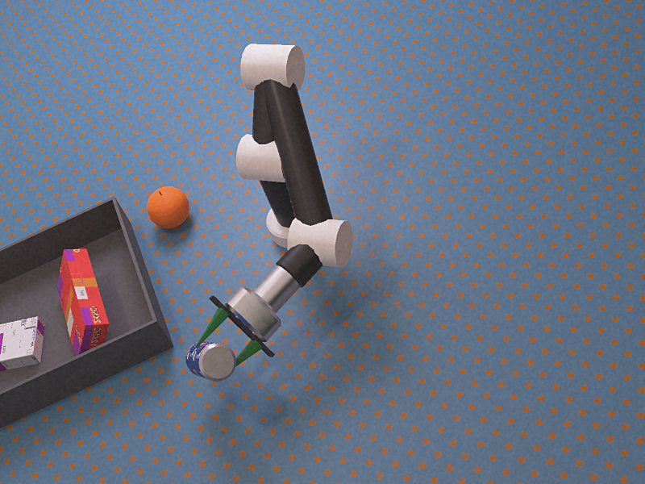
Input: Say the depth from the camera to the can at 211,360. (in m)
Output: 1.52 m
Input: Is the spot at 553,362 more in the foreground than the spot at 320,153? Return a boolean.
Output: true
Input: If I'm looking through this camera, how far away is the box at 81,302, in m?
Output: 1.72 m
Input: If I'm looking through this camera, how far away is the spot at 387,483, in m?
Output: 1.50 m
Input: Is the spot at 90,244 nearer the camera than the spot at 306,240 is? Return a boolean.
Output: false
